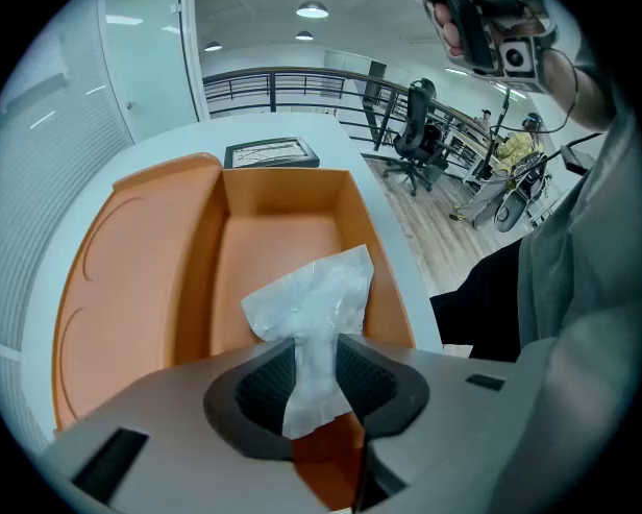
How long would a straight line from the packet located at (313, 298) to the box floor located at (268, 251) be? Answer: 2.7 inches
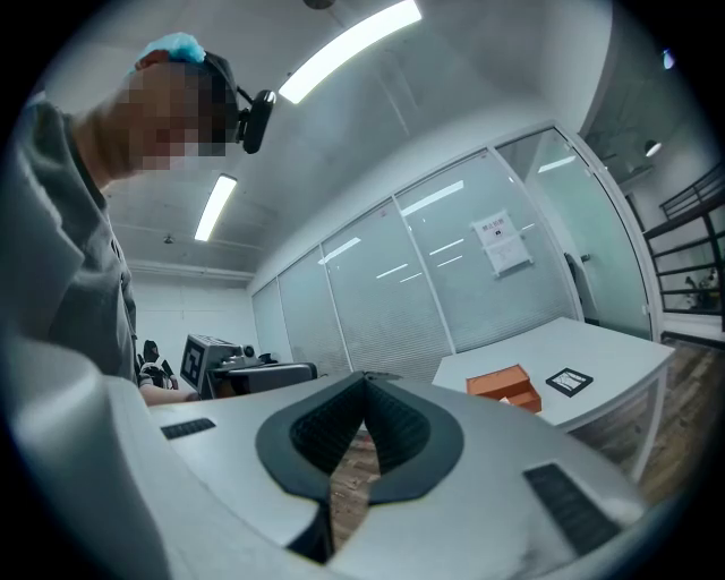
How long would a straight line from the box located at (506, 389) to the surface at (262, 292) be? Answer: 137.3 inches
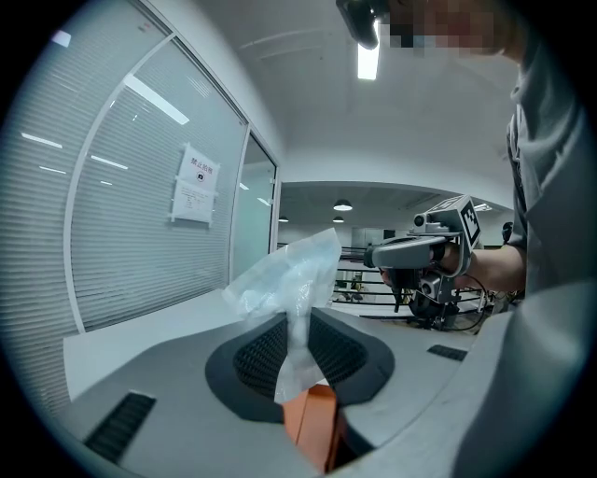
How long would a straight line from the surface at (375, 147) to the surface at (187, 257) be? Answer: 111.9 inches
